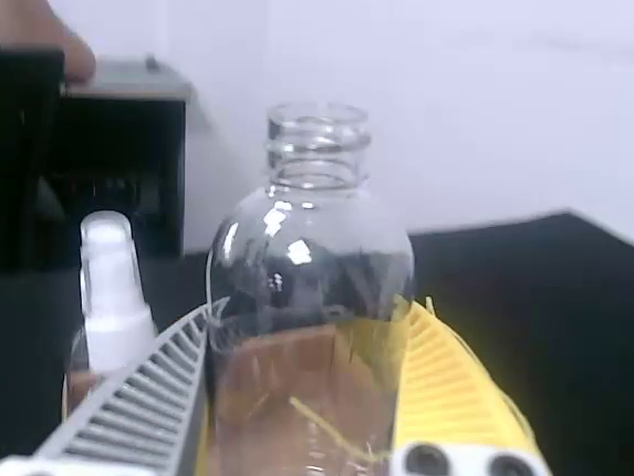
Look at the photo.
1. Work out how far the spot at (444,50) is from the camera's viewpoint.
102 cm
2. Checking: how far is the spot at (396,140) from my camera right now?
116 cm
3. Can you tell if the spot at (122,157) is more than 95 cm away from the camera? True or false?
true
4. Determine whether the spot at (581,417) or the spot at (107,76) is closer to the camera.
the spot at (581,417)
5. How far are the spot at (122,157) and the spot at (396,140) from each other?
105 cm
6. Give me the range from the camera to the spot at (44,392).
33 cm
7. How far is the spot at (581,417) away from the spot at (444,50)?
82 cm
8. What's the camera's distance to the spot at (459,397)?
10 cm
